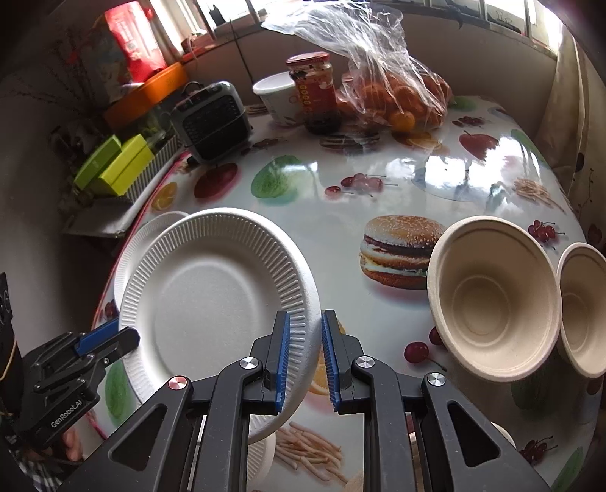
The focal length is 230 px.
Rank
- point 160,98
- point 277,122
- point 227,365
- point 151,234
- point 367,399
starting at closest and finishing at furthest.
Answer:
point 367,399 → point 227,365 → point 151,234 → point 277,122 → point 160,98

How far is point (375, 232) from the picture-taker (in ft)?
0.739

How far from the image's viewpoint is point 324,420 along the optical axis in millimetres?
151

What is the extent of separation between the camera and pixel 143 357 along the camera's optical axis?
0.146 metres

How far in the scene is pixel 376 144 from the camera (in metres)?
0.297

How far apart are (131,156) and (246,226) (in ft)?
1.646

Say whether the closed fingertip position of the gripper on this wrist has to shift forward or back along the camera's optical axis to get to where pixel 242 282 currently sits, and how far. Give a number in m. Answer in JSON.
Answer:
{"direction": "forward", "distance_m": 0.025}

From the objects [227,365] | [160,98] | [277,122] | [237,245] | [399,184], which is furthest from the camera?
[160,98]

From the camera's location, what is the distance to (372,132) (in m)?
0.316

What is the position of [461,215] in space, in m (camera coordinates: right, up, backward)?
(0.173, 0.046, -0.208)

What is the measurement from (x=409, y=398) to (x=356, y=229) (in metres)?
0.187

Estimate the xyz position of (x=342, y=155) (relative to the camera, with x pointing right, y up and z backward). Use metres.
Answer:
(0.056, 0.141, -0.299)

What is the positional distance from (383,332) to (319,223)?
13.1 centimetres

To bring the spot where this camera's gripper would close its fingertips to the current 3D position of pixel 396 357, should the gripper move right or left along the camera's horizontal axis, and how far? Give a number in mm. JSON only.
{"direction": "right", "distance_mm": 74}

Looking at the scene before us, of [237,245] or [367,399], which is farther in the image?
[237,245]

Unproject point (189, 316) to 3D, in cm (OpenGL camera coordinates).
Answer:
(-8.3, -4.3, -15.5)

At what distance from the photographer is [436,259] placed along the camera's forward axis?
0.143m

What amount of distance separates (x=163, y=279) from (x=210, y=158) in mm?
272

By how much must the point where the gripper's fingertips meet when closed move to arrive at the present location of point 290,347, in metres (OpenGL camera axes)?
(-0.008, -0.012, 0.008)

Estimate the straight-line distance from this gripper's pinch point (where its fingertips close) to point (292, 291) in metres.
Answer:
0.019

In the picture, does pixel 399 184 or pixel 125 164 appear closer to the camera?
pixel 399 184

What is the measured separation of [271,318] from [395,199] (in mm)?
189

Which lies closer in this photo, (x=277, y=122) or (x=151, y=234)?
(x=151, y=234)

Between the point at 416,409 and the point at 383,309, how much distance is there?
128 millimetres

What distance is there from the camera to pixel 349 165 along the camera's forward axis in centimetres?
28.6

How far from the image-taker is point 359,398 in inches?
2.56

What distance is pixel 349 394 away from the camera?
6.7 cm
